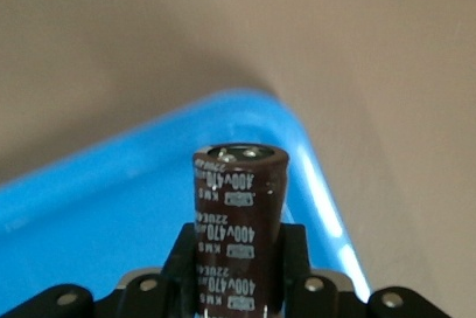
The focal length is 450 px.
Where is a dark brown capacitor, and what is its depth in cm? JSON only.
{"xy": [239, 177], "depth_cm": 12.3}
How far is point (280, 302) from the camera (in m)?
0.135
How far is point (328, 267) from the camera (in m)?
0.241
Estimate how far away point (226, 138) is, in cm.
23.2
